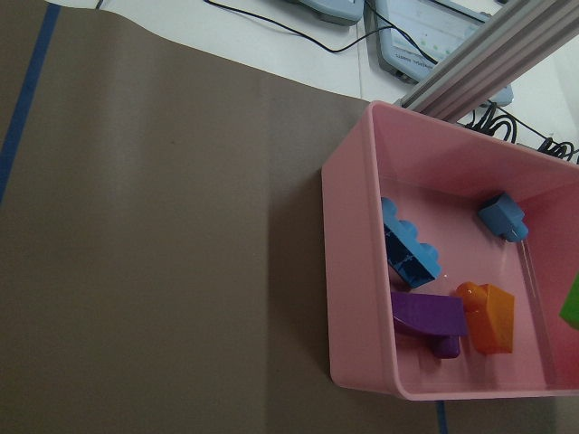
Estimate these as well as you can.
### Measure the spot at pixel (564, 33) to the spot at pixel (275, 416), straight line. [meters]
0.417 metres

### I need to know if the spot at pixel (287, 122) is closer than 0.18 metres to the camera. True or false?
false

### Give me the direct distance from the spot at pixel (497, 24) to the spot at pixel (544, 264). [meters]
0.303 metres

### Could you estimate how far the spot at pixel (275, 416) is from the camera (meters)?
0.338 metres

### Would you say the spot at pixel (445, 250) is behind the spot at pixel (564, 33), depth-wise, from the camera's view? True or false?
true

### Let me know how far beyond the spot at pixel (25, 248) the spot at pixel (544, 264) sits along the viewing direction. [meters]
0.221 metres

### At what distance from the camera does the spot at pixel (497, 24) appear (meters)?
0.383 metres

